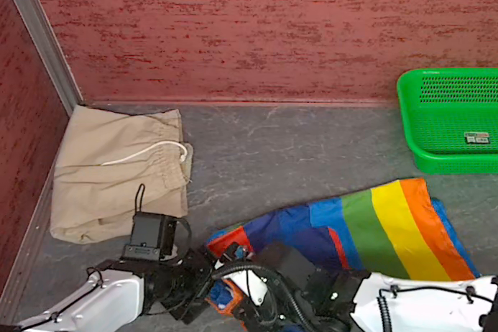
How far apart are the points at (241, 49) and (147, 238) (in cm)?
54.6
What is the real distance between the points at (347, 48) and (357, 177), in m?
0.281
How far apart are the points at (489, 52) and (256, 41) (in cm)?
51.8
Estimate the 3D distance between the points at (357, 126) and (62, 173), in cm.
64.8
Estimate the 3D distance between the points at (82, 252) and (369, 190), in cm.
56.4
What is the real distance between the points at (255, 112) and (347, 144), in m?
0.233
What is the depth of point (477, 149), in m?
1.160
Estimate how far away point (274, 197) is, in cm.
107.5
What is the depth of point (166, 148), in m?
1.099
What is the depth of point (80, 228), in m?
0.998
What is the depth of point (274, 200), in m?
1.067
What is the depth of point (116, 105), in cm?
123.9
